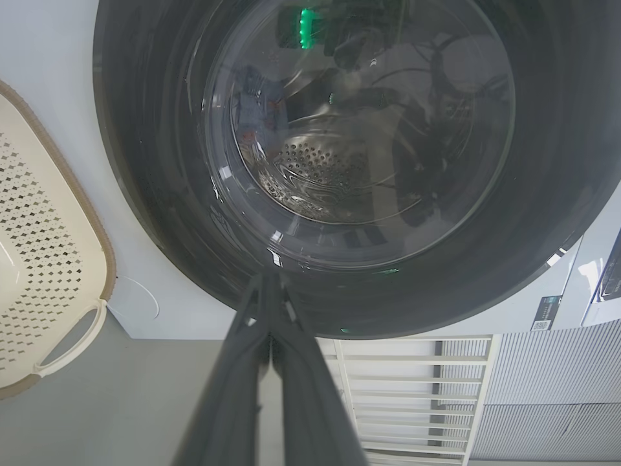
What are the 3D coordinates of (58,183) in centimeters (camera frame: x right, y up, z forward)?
(-30.1, 5.9, 34.9)

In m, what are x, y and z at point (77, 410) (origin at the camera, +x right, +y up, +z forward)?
(-0.353, -0.273, 0.451)

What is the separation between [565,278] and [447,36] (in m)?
0.290

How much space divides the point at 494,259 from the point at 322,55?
25.9 cm

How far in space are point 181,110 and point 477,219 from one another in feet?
0.995

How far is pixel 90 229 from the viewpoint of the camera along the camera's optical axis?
0.382 meters

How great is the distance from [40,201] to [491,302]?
536mm

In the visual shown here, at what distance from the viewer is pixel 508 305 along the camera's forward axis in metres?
0.401

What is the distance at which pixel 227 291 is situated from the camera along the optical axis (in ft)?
1.249

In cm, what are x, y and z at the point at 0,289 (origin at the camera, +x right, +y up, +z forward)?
(-40.8, -7.6, 37.5)

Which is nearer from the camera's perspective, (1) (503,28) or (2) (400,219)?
(1) (503,28)

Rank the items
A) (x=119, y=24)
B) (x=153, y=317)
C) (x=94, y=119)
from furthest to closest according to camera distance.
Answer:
(x=153, y=317) → (x=94, y=119) → (x=119, y=24)

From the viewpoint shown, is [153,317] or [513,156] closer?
[513,156]

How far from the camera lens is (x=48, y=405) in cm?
40.8

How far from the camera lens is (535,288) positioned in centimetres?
38.1

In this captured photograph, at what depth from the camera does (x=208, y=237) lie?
34.7 centimetres

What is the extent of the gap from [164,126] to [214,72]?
6.7 centimetres

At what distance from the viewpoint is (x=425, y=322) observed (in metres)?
0.382

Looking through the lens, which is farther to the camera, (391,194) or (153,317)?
(153,317)

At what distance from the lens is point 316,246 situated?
39.0 cm

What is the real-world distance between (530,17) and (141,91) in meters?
0.313

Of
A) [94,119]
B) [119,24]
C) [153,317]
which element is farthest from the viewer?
[153,317]

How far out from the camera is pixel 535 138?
0.284m
